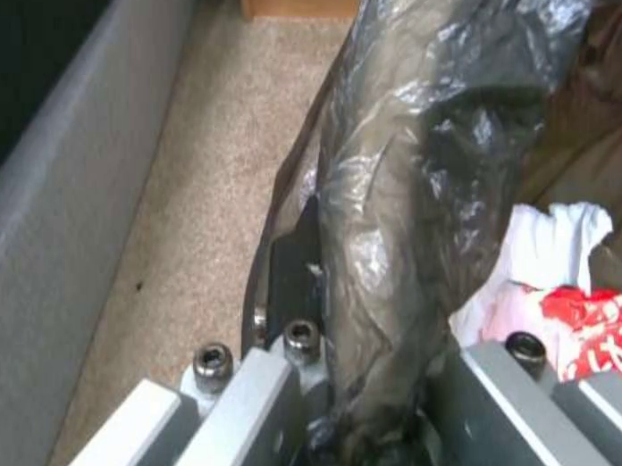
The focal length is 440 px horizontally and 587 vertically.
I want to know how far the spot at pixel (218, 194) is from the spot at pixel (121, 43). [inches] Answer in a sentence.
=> The direct distance between the spot at pixel (218, 194) and the spot at pixel (121, 43) works out to 7.4 inches.
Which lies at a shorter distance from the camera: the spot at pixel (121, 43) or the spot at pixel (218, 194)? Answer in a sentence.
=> Comparing how far the spot at pixel (121, 43) and the spot at pixel (218, 194) are from the camera, the nearer is the spot at pixel (121, 43).
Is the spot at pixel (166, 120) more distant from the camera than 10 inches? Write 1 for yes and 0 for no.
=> 1
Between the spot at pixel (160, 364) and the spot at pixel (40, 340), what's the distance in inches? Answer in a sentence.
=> Going straight from the spot at pixel (160, 364) to the spot at pixel (40, 340) covers 5.0 inches.
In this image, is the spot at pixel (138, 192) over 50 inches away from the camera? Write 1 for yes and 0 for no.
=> 0
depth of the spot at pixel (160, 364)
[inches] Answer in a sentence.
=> The spot at pixel (160, 364) is at a depth of 19.4 inches.
